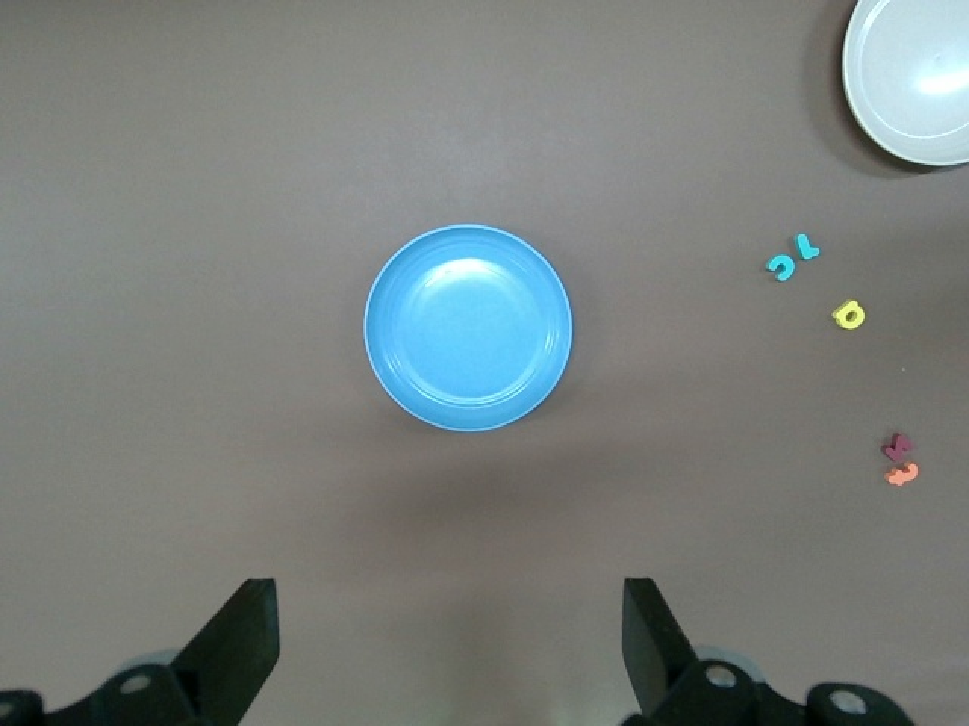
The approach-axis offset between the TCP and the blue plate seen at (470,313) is 0.416 m.
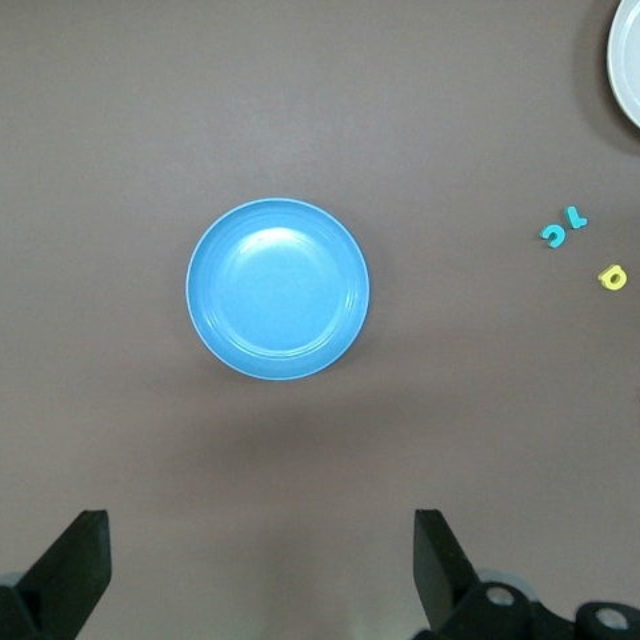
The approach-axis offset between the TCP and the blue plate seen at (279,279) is 0.416 m.
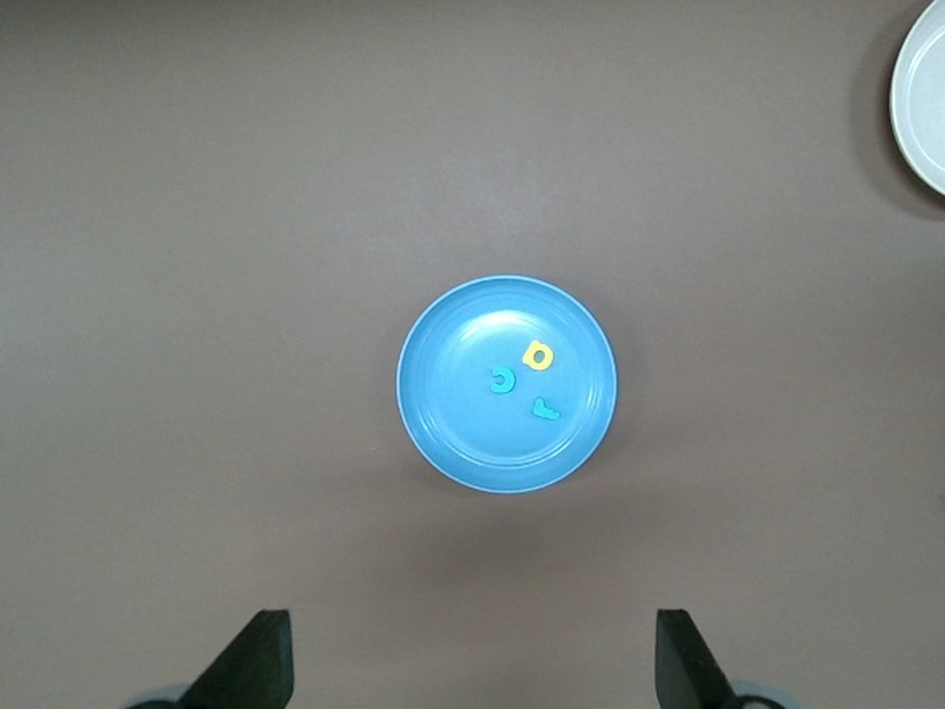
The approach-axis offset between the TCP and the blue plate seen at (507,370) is 0.410 m.
